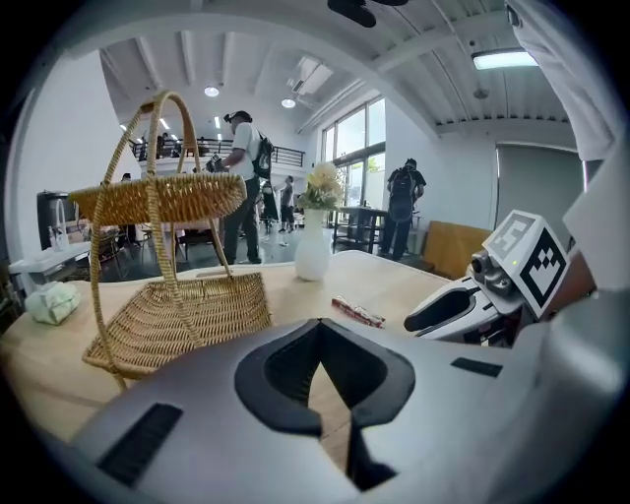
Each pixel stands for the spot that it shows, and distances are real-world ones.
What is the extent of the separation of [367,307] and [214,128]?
720.6 cm

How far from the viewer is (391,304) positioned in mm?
309

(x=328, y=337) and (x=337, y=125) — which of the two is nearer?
(x=328, y=337)

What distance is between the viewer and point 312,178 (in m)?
0.363

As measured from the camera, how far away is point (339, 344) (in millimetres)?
77

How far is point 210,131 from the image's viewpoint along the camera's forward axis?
3.999 metres

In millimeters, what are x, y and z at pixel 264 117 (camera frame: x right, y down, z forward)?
(-2036, -5100, 4451)

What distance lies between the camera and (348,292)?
14.26 inches

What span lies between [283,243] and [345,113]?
5175mm

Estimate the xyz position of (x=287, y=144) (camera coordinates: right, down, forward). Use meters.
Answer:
(-1.169, -4.244, 5.218)

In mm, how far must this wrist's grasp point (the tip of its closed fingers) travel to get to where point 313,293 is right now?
248

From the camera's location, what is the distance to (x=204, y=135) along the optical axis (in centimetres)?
397.7

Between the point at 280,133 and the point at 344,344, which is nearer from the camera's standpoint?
the point at 344,344

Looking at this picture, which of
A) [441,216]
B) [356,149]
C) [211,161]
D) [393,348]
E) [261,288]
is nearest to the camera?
[393,348]

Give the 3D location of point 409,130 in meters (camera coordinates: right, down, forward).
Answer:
(2.065, -2.632, 2.437)

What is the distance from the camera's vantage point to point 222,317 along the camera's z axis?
209mm

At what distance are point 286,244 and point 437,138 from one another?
12.187 ft

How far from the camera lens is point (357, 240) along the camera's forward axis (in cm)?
248.6

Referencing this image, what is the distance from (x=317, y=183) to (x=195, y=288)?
0.369 m

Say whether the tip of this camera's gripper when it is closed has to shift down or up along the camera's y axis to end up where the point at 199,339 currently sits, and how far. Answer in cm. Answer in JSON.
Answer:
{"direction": "down", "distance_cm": 7.5}

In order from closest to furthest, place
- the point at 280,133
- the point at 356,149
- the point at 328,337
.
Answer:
the point at 328,337
the point at 356,149
the point at 280,133

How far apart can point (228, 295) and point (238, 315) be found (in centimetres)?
6.9

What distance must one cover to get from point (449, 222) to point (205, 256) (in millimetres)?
3905

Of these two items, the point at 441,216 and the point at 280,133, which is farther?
the point at 280,133

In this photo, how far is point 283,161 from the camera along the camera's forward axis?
213.93 inches

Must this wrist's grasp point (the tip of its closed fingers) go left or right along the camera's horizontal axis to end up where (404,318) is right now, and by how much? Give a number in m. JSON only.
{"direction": "right", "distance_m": 0.169}

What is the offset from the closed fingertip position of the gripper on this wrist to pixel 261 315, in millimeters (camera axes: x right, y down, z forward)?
(-92, 48, 95)
